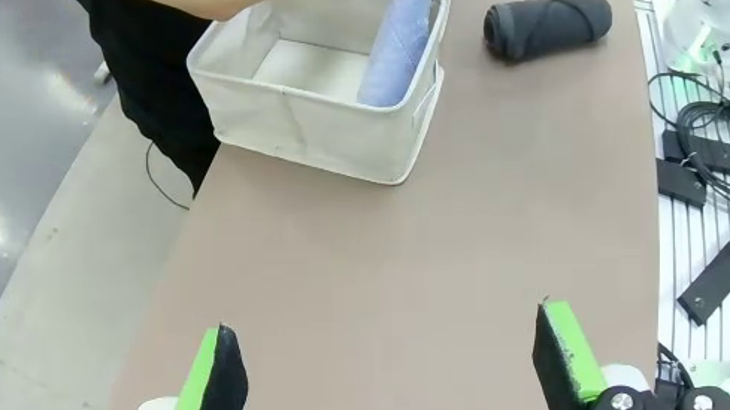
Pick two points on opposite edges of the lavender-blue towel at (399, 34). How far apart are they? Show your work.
True span ≈ 5.8 cm
Edges: (380, 28), (426, 43)
Span in the image = sqrt((426 - 380)^2 + (43 - 28)^2) = 48 px
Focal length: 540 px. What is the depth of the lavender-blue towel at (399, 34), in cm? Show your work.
Distance = focal length * true span / span in the image = 540 * 5.8 / 48 = 65.2 cm
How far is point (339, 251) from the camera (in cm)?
63.4
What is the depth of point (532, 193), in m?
0.649
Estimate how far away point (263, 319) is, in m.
0.596
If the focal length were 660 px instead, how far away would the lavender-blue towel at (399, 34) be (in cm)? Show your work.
Distance = focal length * true span / span in the image = 660 * 5.8 / 48 = 79.8 cm
